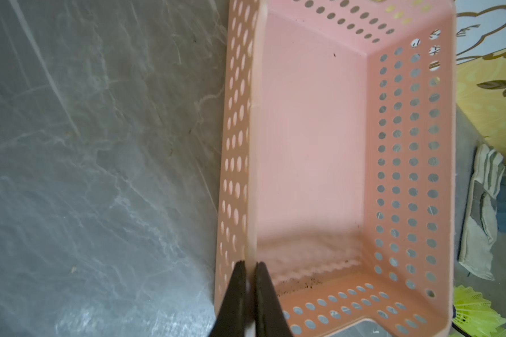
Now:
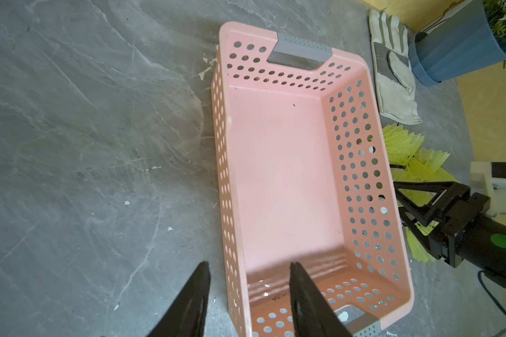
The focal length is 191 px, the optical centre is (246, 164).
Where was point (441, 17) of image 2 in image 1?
out of view
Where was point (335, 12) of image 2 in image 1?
hidden
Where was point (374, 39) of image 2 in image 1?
[476, 177]
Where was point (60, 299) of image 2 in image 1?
out of view
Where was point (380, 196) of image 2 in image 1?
moved
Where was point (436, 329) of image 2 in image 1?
out of view
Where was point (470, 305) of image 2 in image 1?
out of view
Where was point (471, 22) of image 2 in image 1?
out of view
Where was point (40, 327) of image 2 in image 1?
out of view
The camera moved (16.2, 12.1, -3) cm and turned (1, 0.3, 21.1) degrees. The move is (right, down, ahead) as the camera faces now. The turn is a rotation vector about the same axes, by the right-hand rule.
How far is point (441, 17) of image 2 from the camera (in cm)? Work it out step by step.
Match in image 1: out of view, so can't triangulate
Depth ≈ 51.6 cm
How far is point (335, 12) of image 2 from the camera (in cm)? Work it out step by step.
Match in image 1: hidden, so can't triangulate
Depth ≈ 39.3 cm
